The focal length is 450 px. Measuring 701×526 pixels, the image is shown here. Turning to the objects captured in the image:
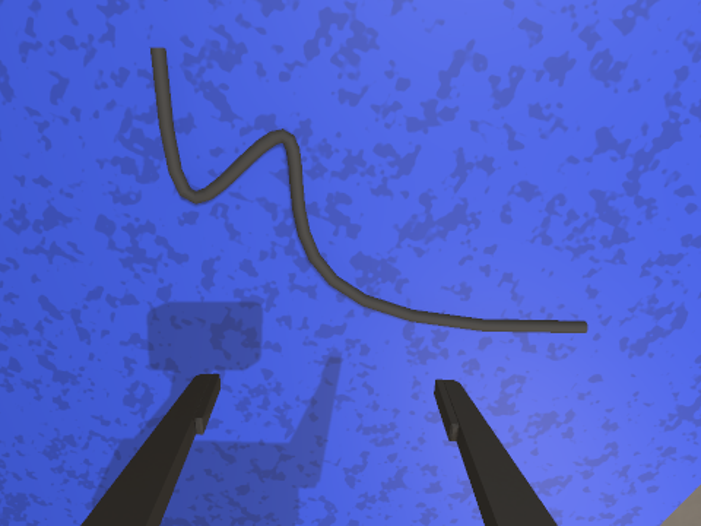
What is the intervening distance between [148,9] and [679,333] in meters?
0.312

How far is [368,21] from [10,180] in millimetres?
191

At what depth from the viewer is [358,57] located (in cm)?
20.2

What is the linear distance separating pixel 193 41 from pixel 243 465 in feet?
0.796

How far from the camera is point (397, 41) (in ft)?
0.656

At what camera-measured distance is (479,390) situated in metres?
0.264

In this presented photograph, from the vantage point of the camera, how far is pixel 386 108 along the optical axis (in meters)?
0.210

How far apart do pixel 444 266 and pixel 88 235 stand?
0.187 meters

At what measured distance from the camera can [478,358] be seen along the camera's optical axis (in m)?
0.256

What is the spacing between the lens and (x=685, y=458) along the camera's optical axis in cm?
28.1

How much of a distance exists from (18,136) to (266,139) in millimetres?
123

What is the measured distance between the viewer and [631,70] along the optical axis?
8.08 inches

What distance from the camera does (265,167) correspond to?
218 mm

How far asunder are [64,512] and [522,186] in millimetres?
353

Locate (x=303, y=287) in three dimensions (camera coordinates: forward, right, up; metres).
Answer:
(0.240, -0.026, -0.013)

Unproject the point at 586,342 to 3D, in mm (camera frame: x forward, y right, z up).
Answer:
(253, 130, -44)

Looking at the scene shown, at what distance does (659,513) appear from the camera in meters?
0.296

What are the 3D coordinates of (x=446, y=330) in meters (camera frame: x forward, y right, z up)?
(0.250, 0.053, -0.037)
